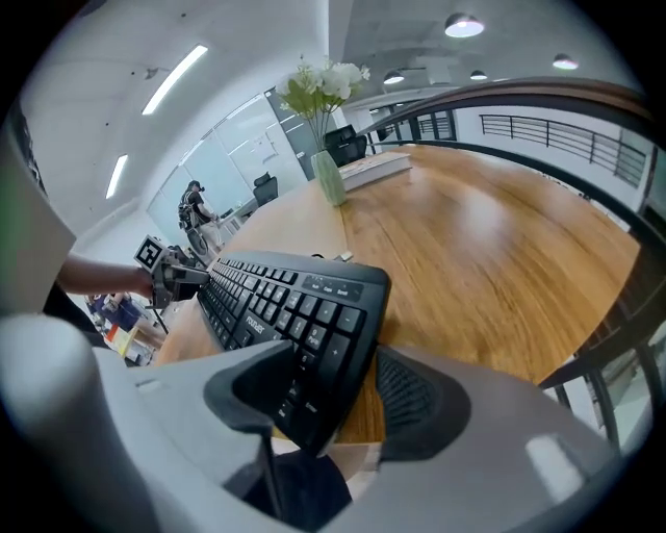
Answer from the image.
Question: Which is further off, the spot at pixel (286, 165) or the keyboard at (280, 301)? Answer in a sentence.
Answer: Between the spot at pixel (286, 165) and the keyboard at (280, 301), the object deeper in the scene is the spot at pixel (286, 165).

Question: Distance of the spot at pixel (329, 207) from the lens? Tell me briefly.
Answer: The spot at pixel (329, 207) sits 1.3 ft from the camera.

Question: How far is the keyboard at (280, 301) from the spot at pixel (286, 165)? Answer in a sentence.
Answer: Measured in 3D, the distance from the keyboard at (280, 301) to the spot at pixel (286, 165) is 10.5 ft.

